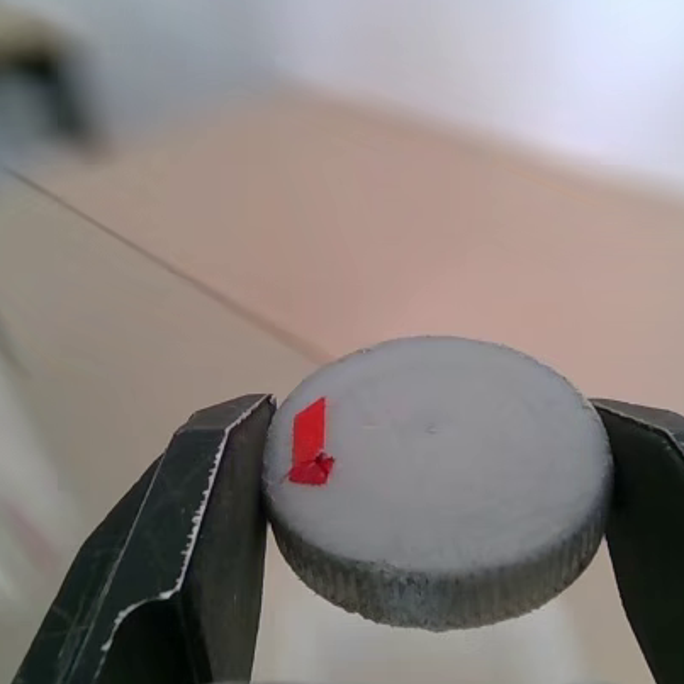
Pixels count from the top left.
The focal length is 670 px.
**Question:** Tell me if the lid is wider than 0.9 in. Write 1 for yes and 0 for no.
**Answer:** 1

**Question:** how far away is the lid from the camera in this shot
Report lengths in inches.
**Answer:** ~3.4 in.

